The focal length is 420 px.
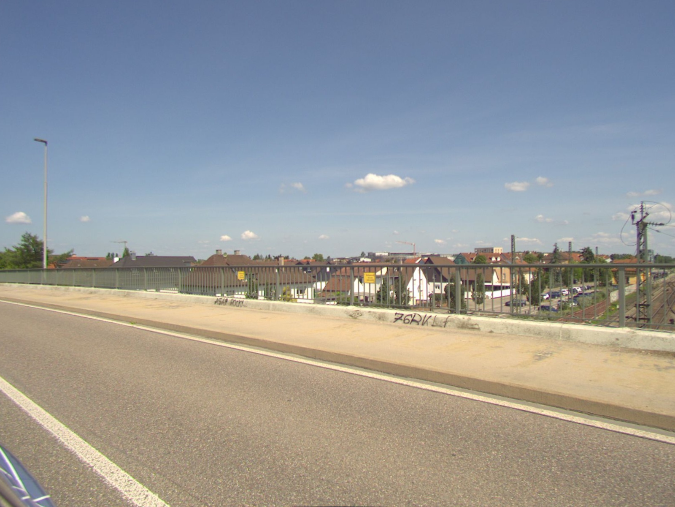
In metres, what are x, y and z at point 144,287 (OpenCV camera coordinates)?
(-7.23, 1.25, 15.82)

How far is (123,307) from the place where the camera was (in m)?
12.7

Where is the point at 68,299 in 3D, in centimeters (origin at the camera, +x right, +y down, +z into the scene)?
(-1075, 178, 1693)

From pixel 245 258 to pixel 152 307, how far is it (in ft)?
162

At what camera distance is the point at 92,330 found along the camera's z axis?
9376 mm

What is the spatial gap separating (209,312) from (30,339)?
12.1 feet

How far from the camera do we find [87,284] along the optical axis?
1941cm

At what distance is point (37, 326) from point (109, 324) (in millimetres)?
1640

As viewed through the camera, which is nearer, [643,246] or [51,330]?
[51,330]

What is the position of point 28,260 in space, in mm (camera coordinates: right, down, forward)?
(-27695, 611, 37885)

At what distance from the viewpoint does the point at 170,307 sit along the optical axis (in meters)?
12.5

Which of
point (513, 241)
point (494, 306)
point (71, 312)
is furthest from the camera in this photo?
point (513, 241)

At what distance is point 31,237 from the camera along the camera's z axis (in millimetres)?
37131

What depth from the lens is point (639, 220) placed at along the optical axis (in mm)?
20400

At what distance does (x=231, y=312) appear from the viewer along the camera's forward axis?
10.9 metres

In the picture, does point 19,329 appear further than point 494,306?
Yes

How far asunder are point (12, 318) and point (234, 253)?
4879cm

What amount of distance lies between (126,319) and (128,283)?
6934 mm

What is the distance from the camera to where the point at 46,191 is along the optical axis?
81.2 feet

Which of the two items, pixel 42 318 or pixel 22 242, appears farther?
pixel 22 242

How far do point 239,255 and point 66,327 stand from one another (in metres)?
51.6

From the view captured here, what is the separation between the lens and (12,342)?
8071 millimetres

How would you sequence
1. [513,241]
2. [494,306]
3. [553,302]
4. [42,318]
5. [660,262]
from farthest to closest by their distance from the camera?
[513,241], [42,318], [494,306], [553,302], [660,262]
